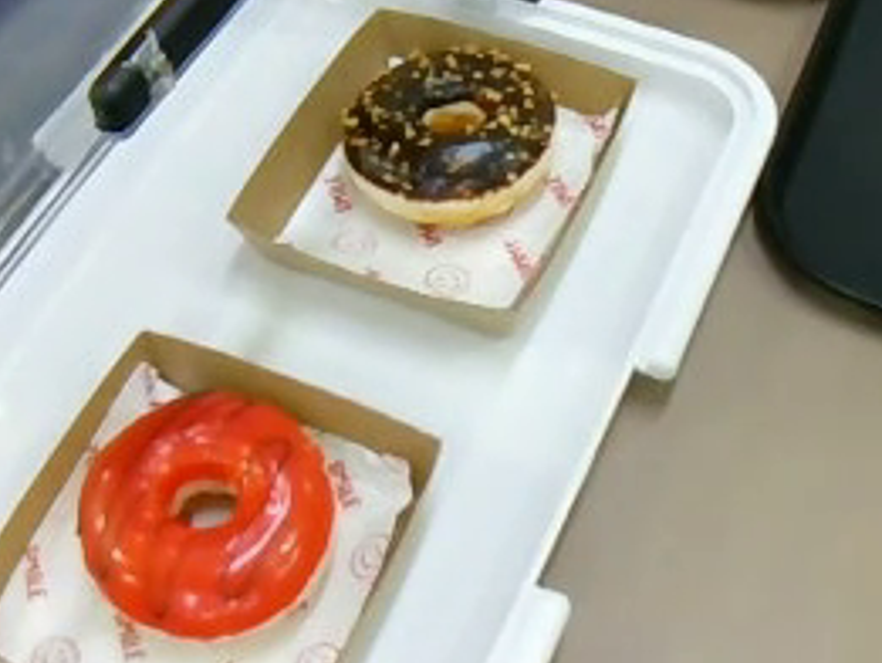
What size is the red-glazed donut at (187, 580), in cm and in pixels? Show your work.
Actual span ≈ 9.0 cm
Edges: (79, 515), (332, 515)
Span in the image = 332 − 79 = 253 px
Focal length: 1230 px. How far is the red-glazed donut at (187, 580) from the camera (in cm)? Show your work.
Distance from the camera = focal length × actual span / span in the image = 1230 × 9.0 / 253 = 43.8 cm
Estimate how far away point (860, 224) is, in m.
0.532
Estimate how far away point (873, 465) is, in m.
0.467
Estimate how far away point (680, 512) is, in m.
0.456
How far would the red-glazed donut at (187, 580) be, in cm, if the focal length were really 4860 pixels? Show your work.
Distance from the camera = focal length × actual span / span in the image = 4860 × 9.0 / 253 = 172.9 cm
